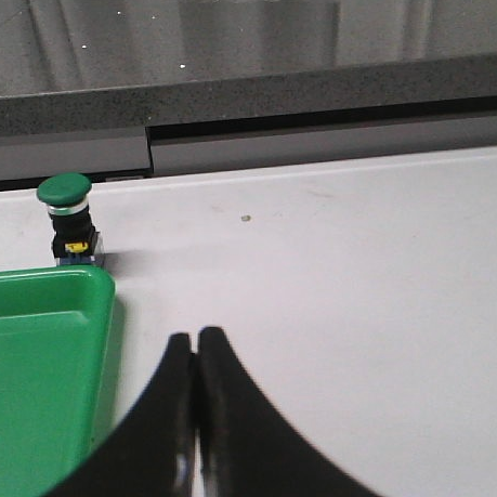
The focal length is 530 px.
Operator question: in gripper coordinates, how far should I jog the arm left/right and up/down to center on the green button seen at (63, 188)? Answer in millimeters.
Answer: It's 95 mm to the left and 37 mm down.
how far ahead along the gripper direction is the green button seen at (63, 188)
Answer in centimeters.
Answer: About 26.0 cm.
